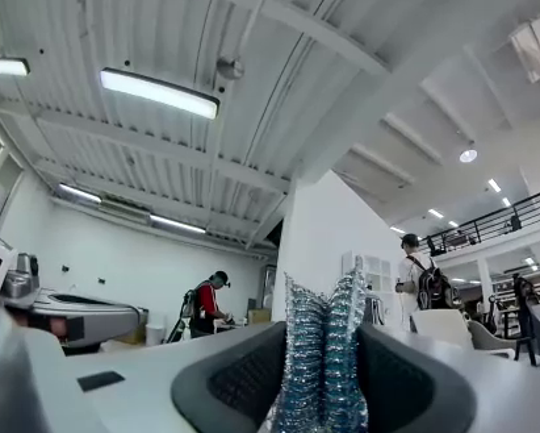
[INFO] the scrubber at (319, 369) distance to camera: 75 millimeters
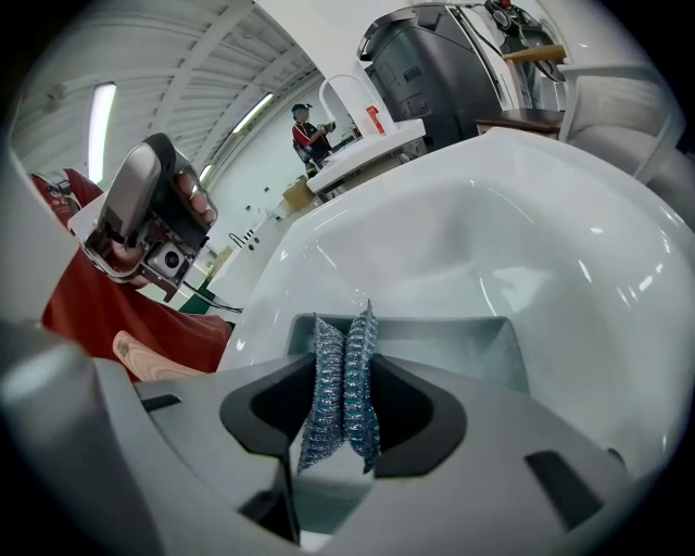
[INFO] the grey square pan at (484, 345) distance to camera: 124 millimeters
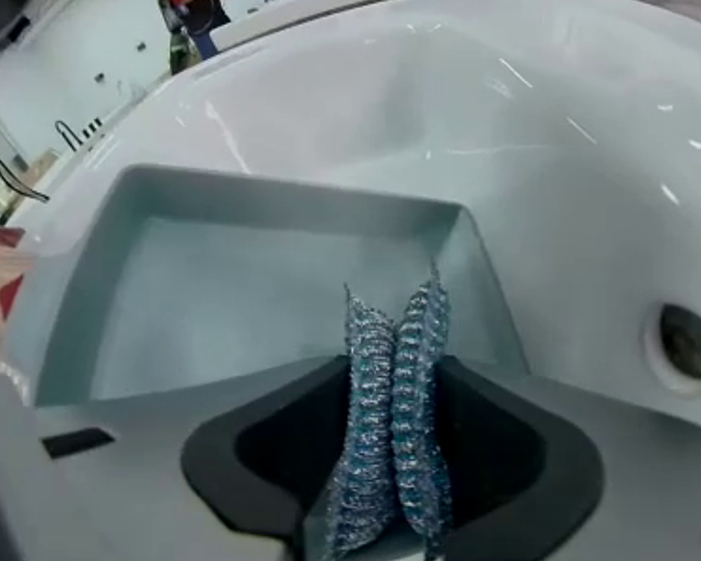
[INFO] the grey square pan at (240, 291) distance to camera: 151 millimeters
